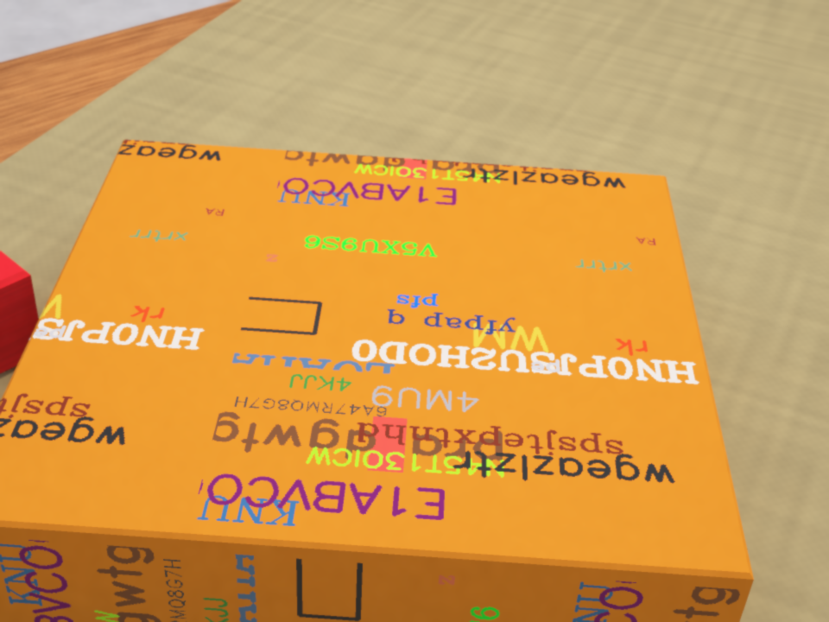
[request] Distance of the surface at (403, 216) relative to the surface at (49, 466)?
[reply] 111 mm
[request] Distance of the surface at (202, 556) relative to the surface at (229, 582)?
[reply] 8 mm
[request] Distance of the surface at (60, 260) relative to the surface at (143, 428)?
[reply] 112 mm
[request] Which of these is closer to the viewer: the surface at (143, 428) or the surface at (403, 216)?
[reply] the surface at (143, 428)
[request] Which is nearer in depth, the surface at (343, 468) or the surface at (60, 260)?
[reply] the surface at (343, 468)
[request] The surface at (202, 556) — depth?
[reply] 219 mm
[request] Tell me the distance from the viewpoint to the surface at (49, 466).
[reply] 228 mm
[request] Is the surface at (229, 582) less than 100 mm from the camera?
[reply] no
